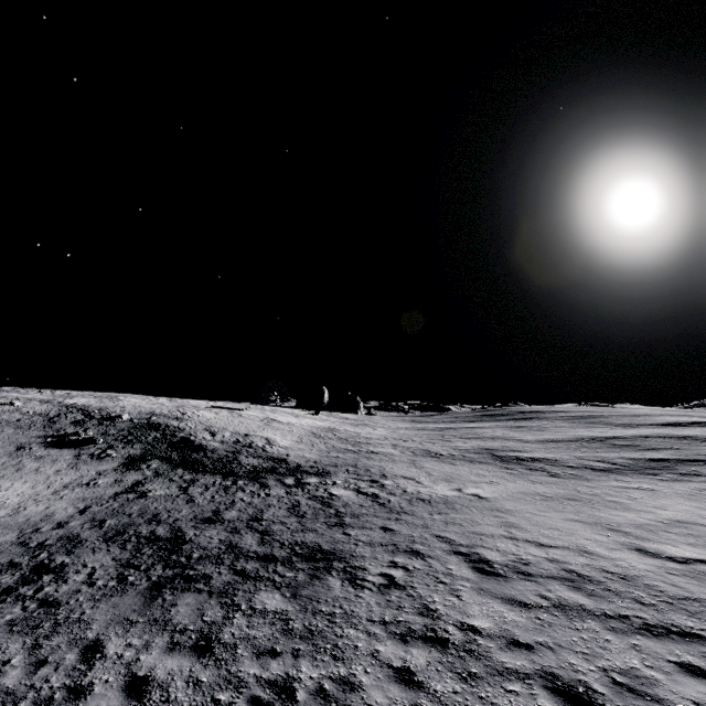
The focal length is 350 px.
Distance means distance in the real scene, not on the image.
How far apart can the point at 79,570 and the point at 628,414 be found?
3417 inches

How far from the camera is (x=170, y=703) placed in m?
5.04

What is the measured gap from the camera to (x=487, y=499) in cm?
1566

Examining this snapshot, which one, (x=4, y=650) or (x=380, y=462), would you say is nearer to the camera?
(x=4, y=650)

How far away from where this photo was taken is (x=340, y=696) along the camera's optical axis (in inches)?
195

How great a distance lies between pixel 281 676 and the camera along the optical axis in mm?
5414

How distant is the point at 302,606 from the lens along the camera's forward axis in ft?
24.5

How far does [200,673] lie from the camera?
5617 millimetres

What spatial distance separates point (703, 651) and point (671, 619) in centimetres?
91

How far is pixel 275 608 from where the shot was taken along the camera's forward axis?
7469 millimetres

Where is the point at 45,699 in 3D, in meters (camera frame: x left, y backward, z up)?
(4.60, -5.29, -5.19)

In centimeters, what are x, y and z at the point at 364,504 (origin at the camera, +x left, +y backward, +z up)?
(-51, -1546, -664)

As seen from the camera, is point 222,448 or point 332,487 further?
point 222,448

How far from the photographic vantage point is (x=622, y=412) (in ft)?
256

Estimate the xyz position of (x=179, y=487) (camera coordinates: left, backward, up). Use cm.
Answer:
(995, -2022, -768)

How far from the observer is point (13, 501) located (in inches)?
706

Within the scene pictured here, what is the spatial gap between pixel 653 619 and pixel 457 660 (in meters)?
3.83

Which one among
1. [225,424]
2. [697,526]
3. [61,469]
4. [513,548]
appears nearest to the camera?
[513,548]

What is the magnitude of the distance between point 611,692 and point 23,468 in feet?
102

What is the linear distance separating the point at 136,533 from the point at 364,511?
8.80 m

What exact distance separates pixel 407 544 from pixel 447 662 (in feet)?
17.4

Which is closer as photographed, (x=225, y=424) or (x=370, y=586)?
(x=370, y=586)

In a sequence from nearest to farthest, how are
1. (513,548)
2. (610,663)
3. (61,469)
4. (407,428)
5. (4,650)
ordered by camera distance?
1. (610,663)
2. (4,650)
3. (513,548)
4. (61,469)
5. (407,428)
